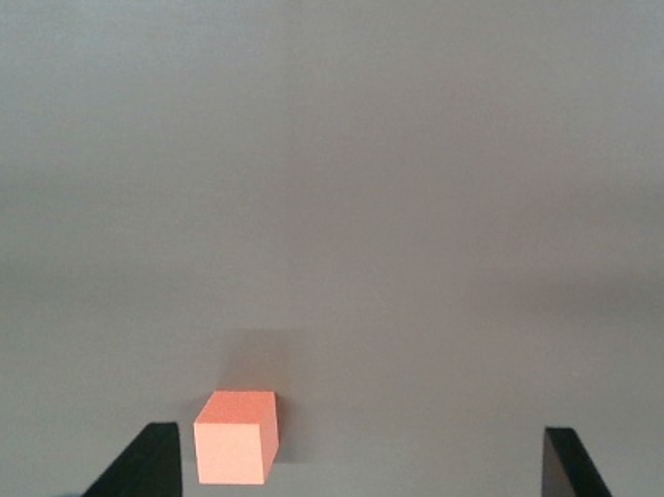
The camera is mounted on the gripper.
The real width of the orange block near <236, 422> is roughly 7.7 centimetres.
